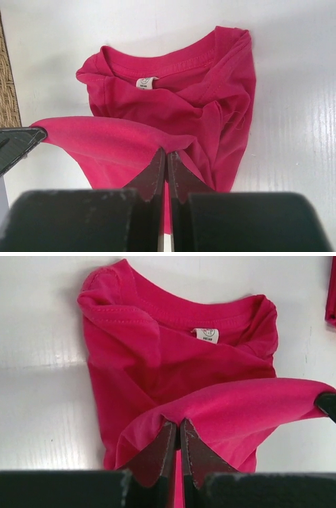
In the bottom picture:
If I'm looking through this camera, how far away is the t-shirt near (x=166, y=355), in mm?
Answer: 241
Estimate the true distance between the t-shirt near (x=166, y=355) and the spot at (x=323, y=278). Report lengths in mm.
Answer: 326
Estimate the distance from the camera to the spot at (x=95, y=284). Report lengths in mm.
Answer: 198
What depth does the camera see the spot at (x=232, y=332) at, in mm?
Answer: 293
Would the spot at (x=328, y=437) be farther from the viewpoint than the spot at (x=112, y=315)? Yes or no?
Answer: Yes
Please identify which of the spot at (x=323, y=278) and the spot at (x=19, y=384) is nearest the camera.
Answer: spot at (x=19, y=384)
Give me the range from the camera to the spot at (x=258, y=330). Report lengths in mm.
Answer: 309
